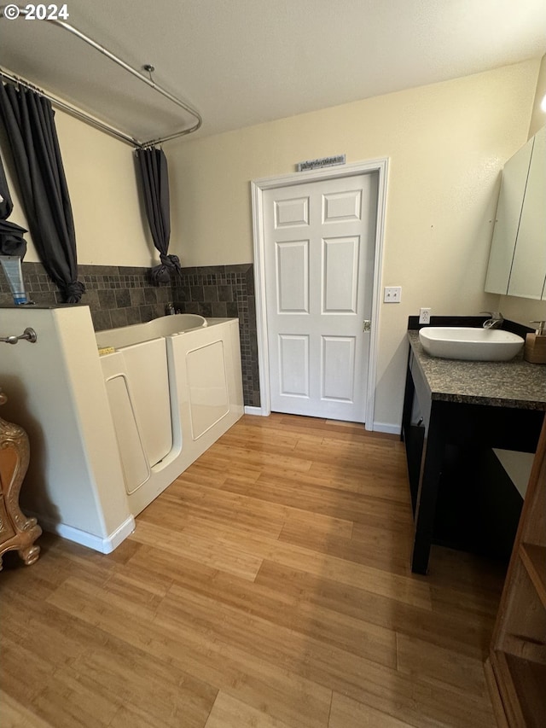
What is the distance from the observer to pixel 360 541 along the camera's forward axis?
1308 millimetres

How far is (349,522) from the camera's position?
1414 millimetres

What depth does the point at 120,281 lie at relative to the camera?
2170 millimetres

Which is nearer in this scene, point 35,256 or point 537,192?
point 537,192

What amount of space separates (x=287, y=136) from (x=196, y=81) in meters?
0.66

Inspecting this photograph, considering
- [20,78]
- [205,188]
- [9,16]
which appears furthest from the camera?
[205,188]

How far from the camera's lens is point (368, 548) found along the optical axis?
1.27m

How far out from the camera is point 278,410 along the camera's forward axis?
8.62 ft

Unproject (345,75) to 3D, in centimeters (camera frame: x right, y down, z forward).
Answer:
(41, -164, 158)

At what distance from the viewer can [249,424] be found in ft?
8.13

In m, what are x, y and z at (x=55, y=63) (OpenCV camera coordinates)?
(-1.12, -1.54, 1.43)

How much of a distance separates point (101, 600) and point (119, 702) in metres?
0.36

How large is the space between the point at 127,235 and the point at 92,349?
58.5 inches

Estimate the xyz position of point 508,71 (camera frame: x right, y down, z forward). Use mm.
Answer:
(1294, -1611, 1529)

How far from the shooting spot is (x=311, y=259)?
217 cm

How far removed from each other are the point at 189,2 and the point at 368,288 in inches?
66.3

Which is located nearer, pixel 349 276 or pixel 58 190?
pixel 58 190

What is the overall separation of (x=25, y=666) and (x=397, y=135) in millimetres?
3036

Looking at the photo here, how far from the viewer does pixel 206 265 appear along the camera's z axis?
95.8 inches

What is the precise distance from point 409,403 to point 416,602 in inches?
47.9

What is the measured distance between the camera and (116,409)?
4.50 ft

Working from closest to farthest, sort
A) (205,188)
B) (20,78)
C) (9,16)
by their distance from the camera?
(9,16) → (20,78) → (205,188)
